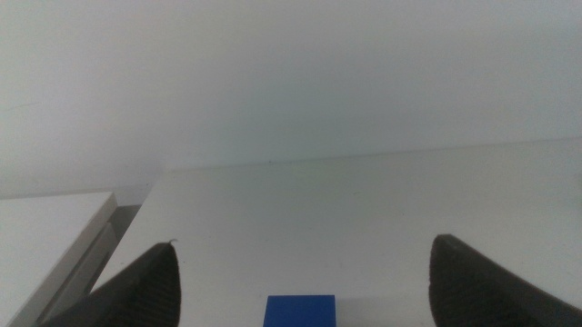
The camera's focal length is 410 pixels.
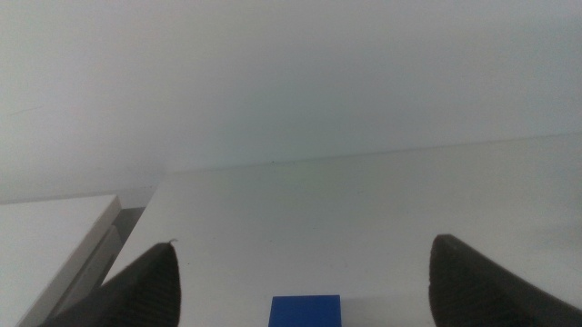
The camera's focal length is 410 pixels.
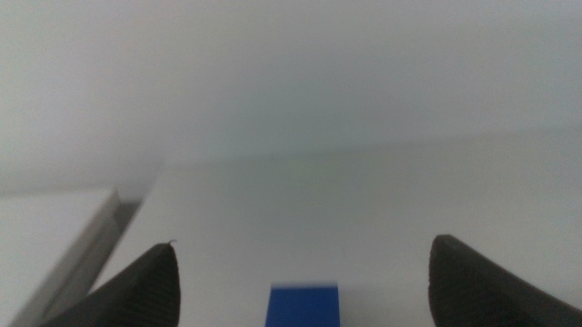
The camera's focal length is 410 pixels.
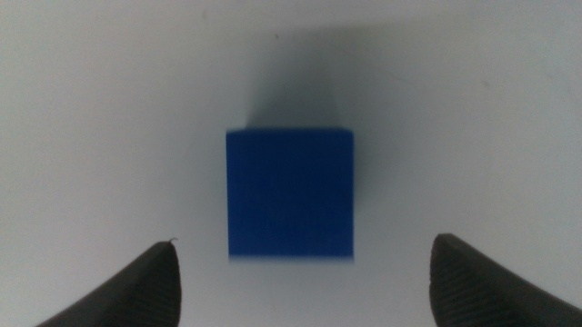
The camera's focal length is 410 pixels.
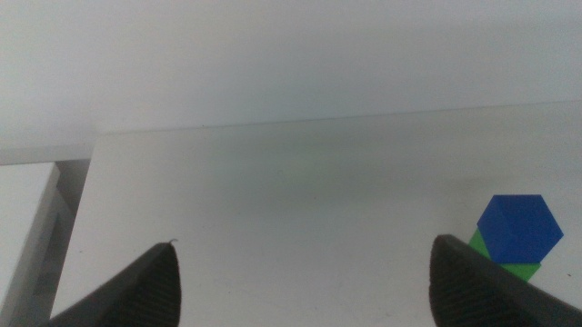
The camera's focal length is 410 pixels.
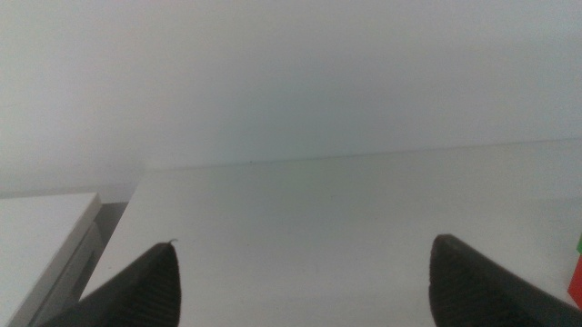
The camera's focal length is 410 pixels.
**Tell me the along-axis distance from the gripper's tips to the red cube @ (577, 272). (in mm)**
214 mm ahead.

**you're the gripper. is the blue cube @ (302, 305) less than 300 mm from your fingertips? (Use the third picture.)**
Yes

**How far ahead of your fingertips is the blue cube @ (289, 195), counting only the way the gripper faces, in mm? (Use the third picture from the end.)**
47 mm from the fingertips.

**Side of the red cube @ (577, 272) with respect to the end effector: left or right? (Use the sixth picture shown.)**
The answer is right.

